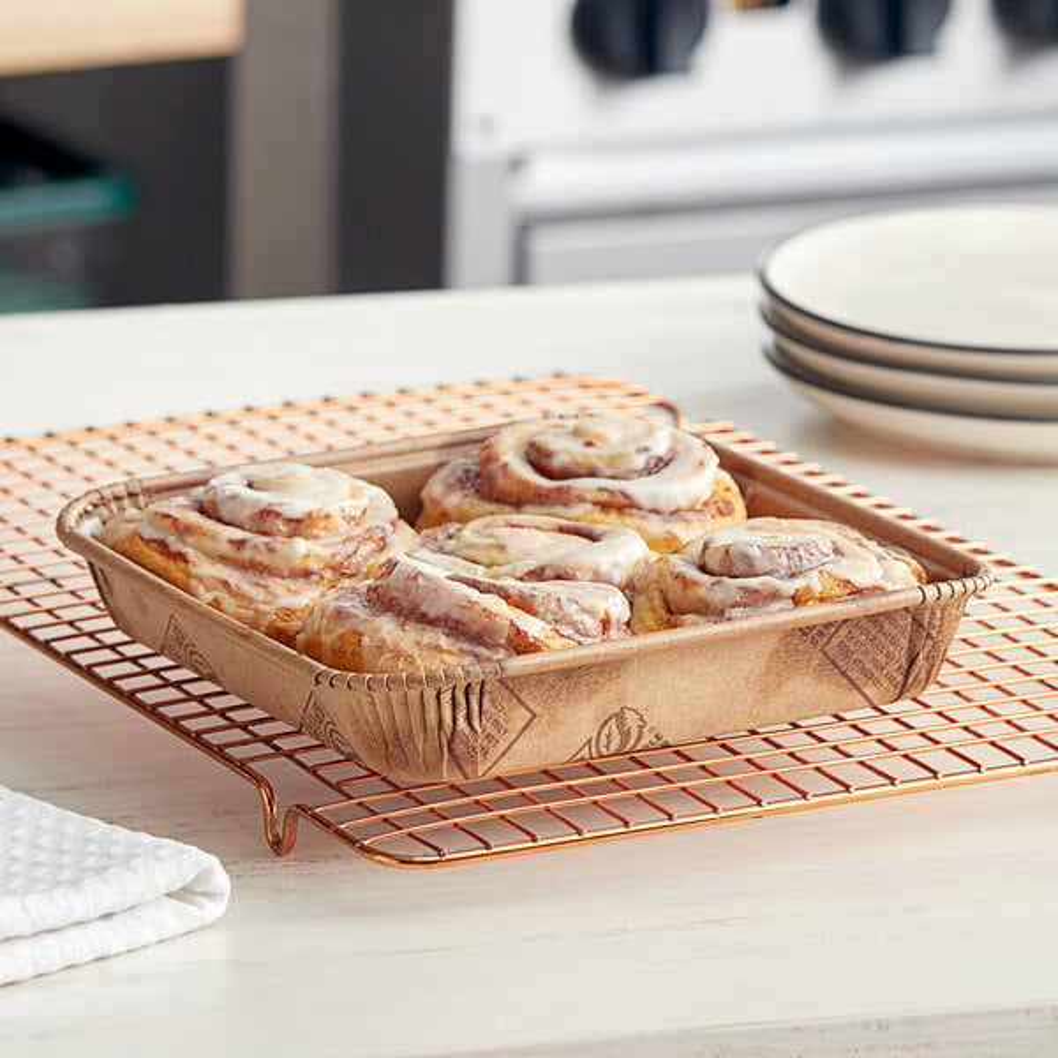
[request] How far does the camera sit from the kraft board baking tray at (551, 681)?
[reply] 92.8 cm
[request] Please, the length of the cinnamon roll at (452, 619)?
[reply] 8.6 cm
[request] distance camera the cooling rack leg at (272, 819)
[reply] 94.9 cm
